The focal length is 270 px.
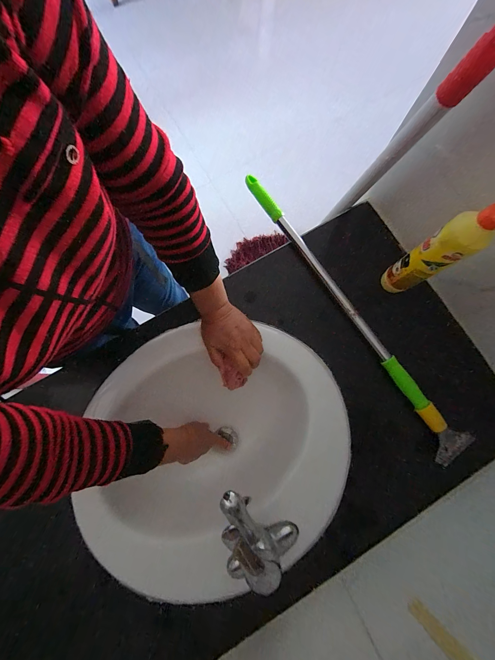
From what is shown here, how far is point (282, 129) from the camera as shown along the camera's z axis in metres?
2.076

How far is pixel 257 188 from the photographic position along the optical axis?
0.556 meters

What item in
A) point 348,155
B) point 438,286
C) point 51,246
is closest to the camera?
point 51,246

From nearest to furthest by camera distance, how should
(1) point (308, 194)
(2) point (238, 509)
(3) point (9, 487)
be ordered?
(3) point (9, 487)
(2) point (238, 509)
(1) point (308, 194)

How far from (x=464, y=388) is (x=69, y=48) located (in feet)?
2.233

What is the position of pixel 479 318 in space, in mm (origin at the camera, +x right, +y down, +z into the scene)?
(415, -20, 483)

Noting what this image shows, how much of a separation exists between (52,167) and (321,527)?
22.05 inches

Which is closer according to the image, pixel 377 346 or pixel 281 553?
pixel 281 553

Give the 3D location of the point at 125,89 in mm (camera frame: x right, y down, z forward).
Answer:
(-103, -203, 227)

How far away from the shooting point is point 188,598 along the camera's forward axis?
428mm

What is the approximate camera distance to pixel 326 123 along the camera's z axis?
1.861 metres

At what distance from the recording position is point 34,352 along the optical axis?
23.7 centimetres

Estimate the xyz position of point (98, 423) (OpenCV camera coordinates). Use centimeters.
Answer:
(-20.3, 12.7, 36.7)

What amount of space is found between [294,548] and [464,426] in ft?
1.193

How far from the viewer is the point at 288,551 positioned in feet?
1.411

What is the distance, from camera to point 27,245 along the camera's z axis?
0.648 feet

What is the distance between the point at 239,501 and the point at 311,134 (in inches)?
90.49

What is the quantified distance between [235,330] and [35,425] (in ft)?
0.950

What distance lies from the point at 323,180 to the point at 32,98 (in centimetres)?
208.9

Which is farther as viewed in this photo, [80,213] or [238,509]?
[238,509]

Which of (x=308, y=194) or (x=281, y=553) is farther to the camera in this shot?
(x=308, y=194)

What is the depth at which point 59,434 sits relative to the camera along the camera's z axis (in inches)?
12.11

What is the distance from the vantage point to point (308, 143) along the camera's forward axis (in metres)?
1.951
